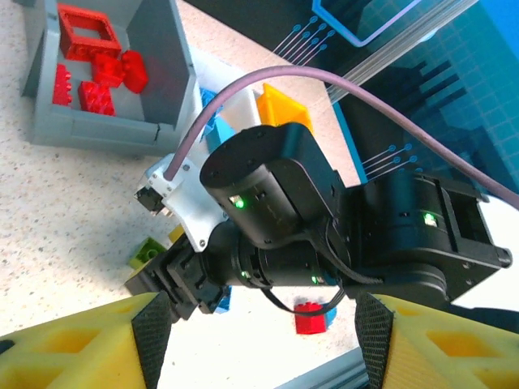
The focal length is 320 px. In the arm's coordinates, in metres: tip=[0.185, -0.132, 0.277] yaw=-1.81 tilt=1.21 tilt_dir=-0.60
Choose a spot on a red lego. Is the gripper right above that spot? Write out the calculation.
Red lego: at (94, 96)
Going straight down, the gripper lands at: (44, 367)
Error right in the picture: about -0.050 m (measured parallel to the ground, though from here the point appears right of the landing spot)
Error up in the picture: about 0.279 m
Picture right, in the arm's axes = (cos(yaw), sin(yaw)) = (cos(-1.81), sin(-1.81)) = (-0.237, -0.972)
Picture up, in the arm's axes = (-sin(yaw), cos(yaw)) = (0.972, -0.237)
Move = error right * picture right + error up * picture up = -0.050 * (-0.237, -0.972) + 0.279 * (0.972, -0.237) = (0.283, -0.018) m
Goal = tip + move = (0.185, -0.132) + (0.283, -0.018) = (0.468, -0.150) m
Distance to move = sqrt(0.283^2 + (-0.018)^2) = 0.284 m
Lined up (within 0.02 m)? 0.284 >= 0.02, so no
